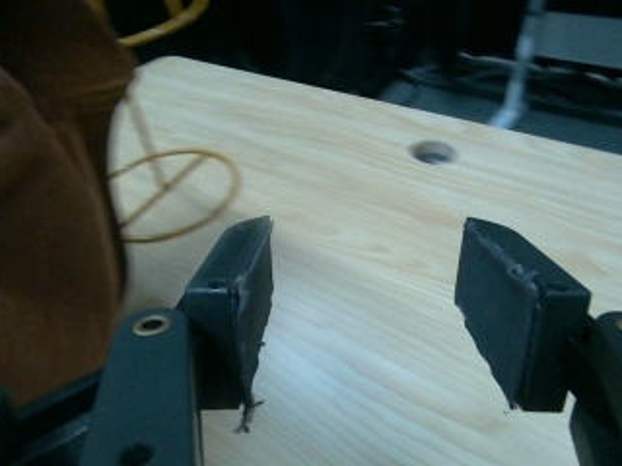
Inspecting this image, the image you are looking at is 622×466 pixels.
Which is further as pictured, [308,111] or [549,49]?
[549,49]

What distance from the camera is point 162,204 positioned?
45.3 cm

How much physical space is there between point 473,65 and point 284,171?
5.920ft

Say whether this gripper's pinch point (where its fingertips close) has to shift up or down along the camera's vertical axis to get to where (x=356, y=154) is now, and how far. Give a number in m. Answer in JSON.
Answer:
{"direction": "up", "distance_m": 0.098}

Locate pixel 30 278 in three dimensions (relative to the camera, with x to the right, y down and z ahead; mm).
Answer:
(-139, 23, 213)

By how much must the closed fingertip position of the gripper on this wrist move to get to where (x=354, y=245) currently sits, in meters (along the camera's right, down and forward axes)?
(0.027, 0.005, 0.270)

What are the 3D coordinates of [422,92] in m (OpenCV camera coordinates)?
(0.534, -0.673, 1.995)

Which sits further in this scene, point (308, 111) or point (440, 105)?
point (440, 105)

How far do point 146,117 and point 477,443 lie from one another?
57.4 centimetres

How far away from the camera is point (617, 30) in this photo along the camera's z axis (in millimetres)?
1405

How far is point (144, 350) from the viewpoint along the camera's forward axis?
6.2cm

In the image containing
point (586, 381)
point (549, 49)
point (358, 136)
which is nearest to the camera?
point (586, 381)

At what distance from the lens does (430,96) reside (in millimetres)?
1954

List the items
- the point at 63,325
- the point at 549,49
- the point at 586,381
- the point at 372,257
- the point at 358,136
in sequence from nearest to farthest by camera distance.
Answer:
the point at 586,381, the point at 63,325, the point at 372,257, the point at 358,136, the point at 549,49

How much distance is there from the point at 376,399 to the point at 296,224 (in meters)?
0.19

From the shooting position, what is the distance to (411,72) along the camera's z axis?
2.14m

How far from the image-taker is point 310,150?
0.51 metres

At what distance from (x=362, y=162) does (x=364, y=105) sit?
0.450 ft

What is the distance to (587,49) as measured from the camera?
1.48 metres

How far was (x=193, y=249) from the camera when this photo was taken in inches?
15.64

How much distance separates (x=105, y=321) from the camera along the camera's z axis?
0.25m

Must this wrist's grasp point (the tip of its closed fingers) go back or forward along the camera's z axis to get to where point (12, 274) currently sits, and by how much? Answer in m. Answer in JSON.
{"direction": "forward", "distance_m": 0.095}

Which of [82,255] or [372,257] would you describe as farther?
[372,257]

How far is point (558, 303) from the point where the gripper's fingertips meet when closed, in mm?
53

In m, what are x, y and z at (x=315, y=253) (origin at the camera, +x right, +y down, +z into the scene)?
(0.005, 0.018, 0.379)

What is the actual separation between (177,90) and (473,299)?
67.2 centimetres

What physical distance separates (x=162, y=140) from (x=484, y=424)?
48.8 cm
